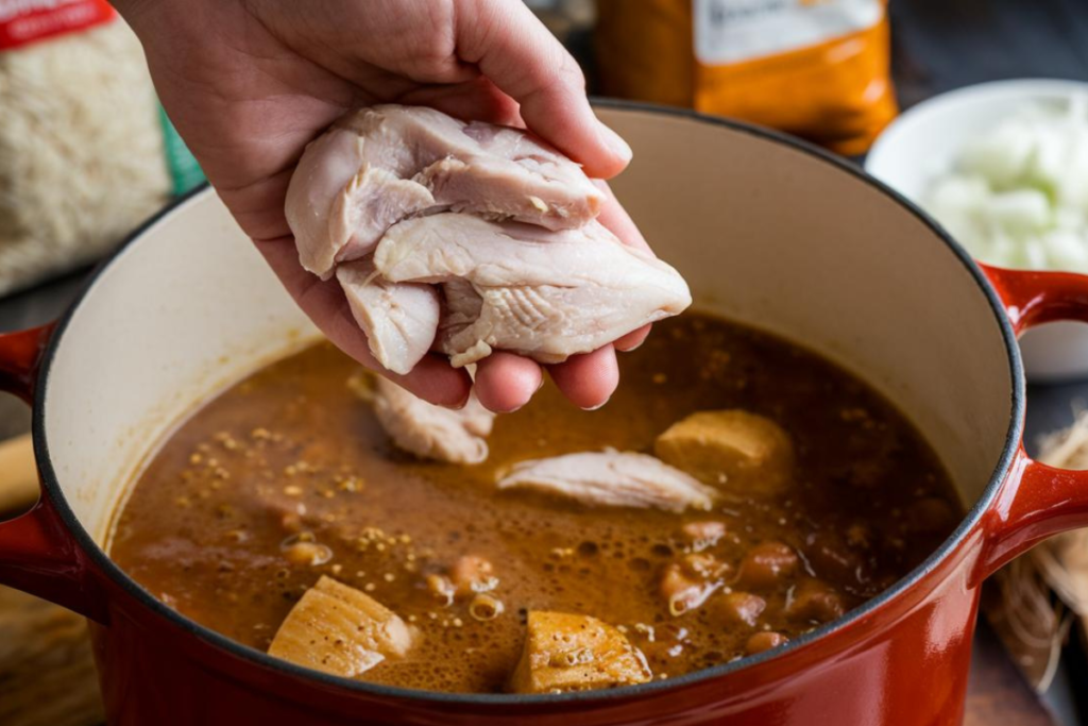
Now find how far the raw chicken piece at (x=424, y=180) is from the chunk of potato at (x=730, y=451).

Around 14.7 cm.

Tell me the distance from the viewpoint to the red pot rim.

About 48.8 cm.

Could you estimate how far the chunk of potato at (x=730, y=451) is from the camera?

Approximately 66.6 cm.

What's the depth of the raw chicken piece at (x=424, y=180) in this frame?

Estimated at 59.5 cm.

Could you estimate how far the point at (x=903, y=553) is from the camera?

Its depth is about 63.9 cm.

